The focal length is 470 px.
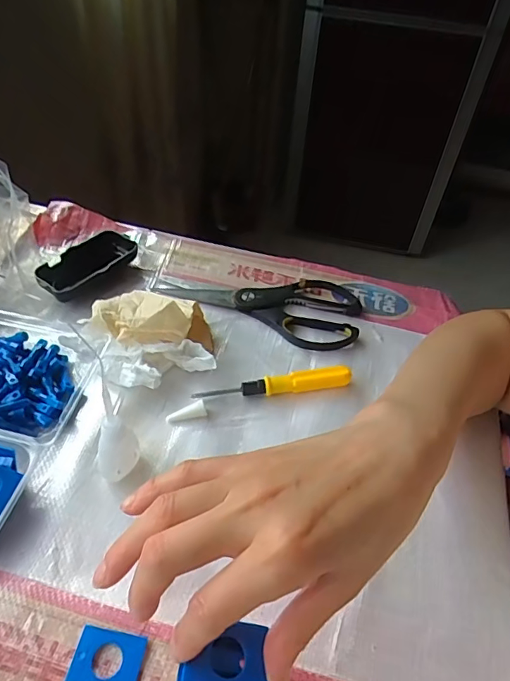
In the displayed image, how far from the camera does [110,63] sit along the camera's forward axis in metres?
1.194

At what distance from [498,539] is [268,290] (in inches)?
12.24

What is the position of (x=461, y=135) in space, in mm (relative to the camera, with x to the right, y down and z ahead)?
(1073, -1062, 2442)

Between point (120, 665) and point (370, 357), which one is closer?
point (120, 665)

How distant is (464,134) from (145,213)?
185.5 centimetres

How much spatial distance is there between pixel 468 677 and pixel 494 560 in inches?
3.21

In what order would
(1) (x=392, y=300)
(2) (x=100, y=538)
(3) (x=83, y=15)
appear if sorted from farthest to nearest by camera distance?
(3) (x=83, y=15) > (1) (x=392, y=300) > (2) (x=100, y=538)

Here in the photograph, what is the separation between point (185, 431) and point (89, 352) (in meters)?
0.122

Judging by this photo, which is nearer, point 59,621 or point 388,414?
point 388,414

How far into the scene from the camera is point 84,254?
0.540 metres

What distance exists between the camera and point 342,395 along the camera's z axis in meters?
0.438

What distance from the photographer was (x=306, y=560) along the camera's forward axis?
191 mm

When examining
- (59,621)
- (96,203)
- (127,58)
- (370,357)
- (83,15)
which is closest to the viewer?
(59,621)

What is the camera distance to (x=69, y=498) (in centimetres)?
35.5

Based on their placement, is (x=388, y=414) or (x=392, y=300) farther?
(x=392, y=300)

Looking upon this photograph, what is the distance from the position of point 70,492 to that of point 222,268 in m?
0.301

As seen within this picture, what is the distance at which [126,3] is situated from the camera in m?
1.082

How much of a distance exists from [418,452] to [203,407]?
0.696 feet

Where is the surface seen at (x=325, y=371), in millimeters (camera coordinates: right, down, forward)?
(65, 29, 433)

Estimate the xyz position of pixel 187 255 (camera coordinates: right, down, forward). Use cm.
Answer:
(-8.2, -10.2, 56.8)

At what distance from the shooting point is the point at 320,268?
564mm

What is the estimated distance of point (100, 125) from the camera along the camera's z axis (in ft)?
4.351

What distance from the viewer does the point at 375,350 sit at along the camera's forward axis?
0.486 metres
